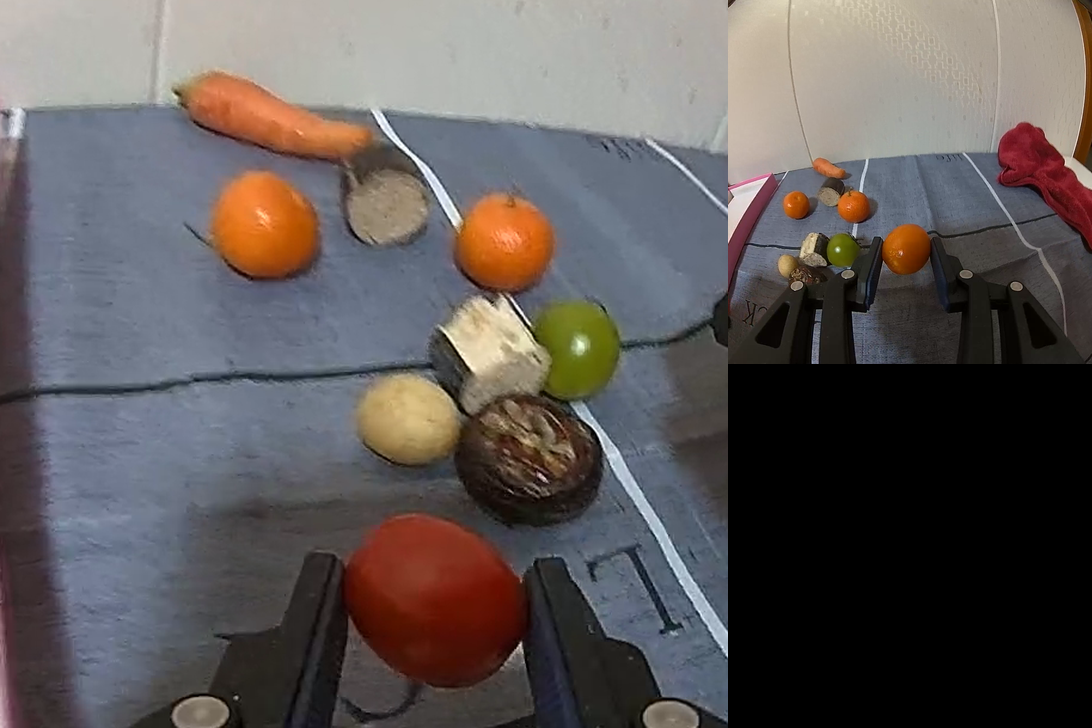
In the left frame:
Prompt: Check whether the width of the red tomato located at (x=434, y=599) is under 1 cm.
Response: no

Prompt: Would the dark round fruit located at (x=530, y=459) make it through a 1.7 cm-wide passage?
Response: no

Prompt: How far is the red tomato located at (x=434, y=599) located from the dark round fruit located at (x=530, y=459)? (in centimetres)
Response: 9.9

